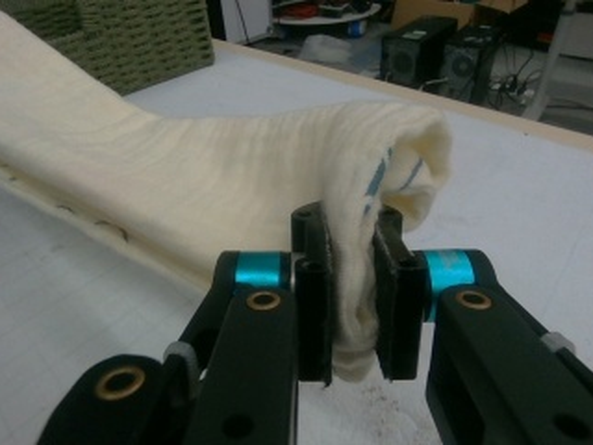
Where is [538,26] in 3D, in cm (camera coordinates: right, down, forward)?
(144.0, -116.4, 236.2)

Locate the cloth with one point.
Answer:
(169, 186)

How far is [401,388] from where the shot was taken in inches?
7.10

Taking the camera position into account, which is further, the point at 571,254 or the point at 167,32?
the point at 167,32

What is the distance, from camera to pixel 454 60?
159.0cm

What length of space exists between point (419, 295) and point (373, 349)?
1.8cm

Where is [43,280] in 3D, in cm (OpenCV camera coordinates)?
(-15.3, 3.5, 24.3)

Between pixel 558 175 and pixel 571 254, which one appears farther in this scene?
pixel 558 175

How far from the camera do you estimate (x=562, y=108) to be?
1.843m

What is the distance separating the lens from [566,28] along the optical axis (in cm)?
147.4

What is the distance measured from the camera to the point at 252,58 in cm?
54.7

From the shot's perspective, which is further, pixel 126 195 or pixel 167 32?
pixel 167 32

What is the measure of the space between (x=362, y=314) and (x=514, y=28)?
2.952 meters

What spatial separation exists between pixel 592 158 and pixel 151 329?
0.348 meters

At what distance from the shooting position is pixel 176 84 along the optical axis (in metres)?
0.488

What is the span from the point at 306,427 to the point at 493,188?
217 mm

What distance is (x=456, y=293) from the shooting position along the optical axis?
6.8 cm

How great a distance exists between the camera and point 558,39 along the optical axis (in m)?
1.502
